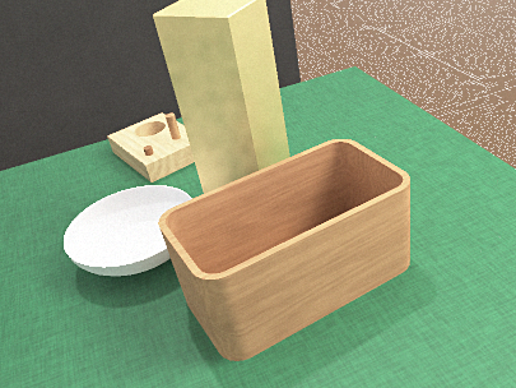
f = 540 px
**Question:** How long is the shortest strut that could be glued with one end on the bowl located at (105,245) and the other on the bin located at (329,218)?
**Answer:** 18 mm

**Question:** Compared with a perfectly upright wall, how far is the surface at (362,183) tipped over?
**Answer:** 0 degrees

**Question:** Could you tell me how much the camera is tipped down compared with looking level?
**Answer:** 33 degrees

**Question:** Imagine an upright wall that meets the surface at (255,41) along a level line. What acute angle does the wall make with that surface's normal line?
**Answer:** 90 degrees

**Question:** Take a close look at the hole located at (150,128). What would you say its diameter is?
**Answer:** 30 mm

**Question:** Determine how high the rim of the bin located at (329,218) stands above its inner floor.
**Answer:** 60 mm

